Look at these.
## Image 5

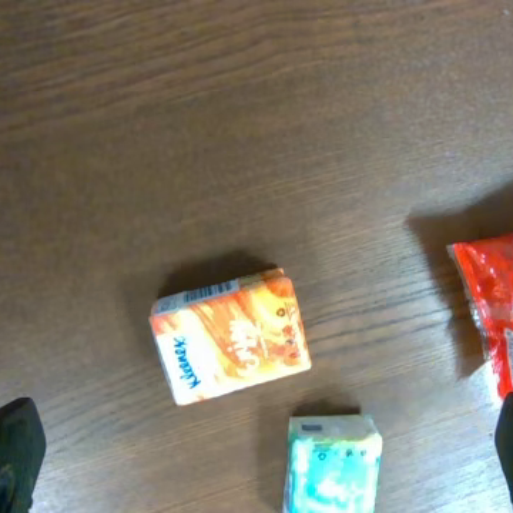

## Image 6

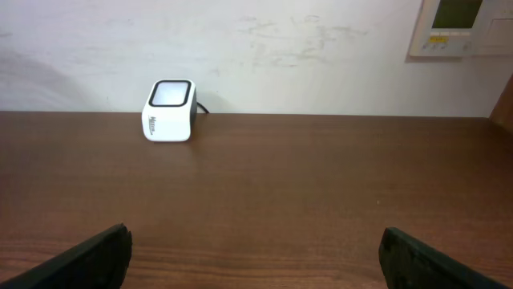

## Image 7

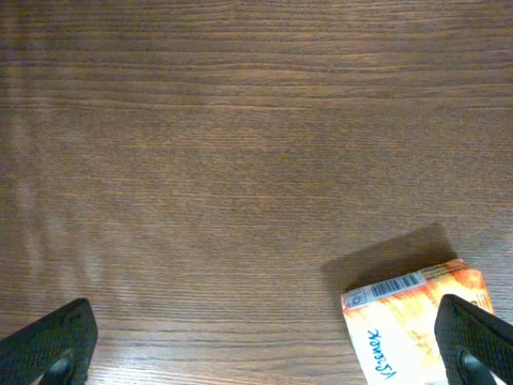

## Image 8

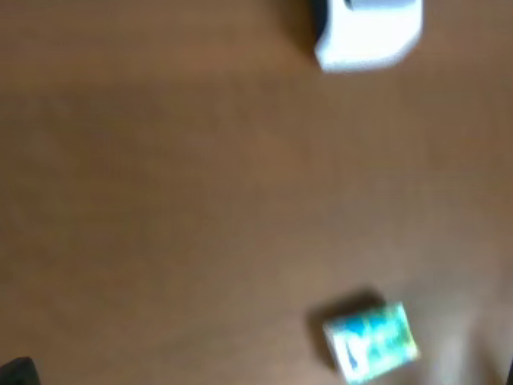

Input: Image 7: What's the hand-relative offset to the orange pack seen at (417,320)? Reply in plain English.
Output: 3.2 inches right, 2.8 inches down and 2.6 inches forward in the hand's frame.
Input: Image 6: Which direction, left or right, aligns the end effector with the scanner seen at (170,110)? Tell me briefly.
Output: That's left.
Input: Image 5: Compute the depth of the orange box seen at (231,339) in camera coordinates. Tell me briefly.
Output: Roughly 9.4 inches from the viewpoint.
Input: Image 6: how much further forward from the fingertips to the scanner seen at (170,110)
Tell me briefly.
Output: 15.3 inches in the pointing direction.
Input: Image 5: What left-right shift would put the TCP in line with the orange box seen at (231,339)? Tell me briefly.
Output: 0.8 inches left.
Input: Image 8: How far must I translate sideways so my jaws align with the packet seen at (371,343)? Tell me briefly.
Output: Should be 3.3 inches right.
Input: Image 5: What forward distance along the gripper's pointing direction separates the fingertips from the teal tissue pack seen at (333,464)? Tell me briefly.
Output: Around 4.5 inches to go.
